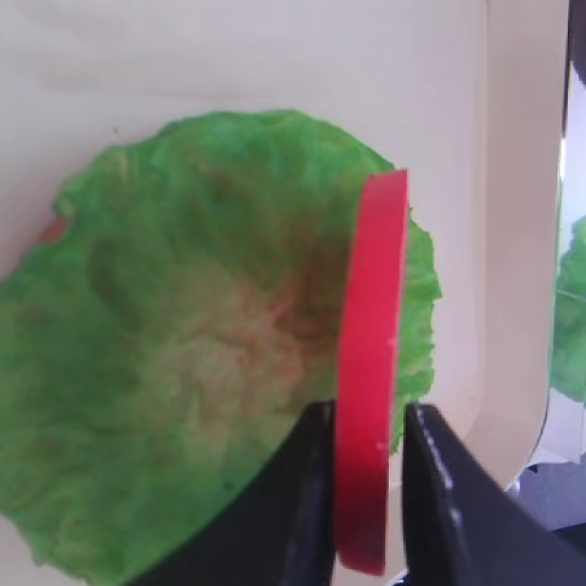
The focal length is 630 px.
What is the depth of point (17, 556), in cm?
15.2
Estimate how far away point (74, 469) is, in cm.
13.3
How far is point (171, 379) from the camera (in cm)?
14.1
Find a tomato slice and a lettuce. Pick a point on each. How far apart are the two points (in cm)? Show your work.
Tomato slice: at (371, 390), depth ≈ 9.1 cm
Lettuce: at (175, 376), depth ≈ 14.2 cm
Difference in the image plane ≈ 4.4 cm
Depth difference = 14.2 − 9.1 = 5.1 cm
Straight-line distance = √(difference in the image plane² + depth difference²) = √(4.4² + 5.1²) = 6.7 cm
